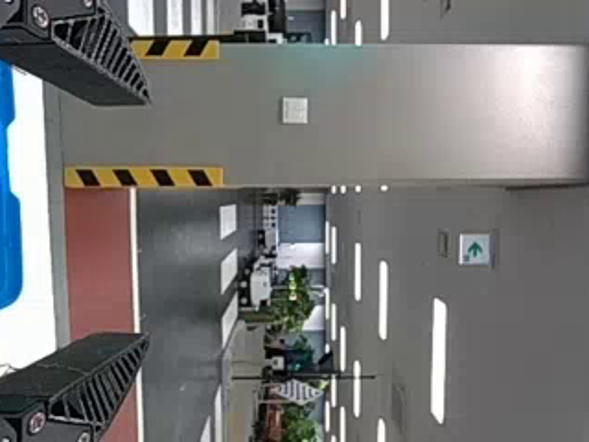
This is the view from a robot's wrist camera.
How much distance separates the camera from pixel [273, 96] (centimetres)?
197
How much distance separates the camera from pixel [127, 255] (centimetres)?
289
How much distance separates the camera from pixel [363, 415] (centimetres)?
718
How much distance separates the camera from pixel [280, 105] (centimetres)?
198
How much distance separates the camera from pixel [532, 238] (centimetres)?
253
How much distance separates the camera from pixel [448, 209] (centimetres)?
390
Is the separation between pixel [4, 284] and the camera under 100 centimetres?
Yes
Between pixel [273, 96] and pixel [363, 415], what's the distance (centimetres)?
678
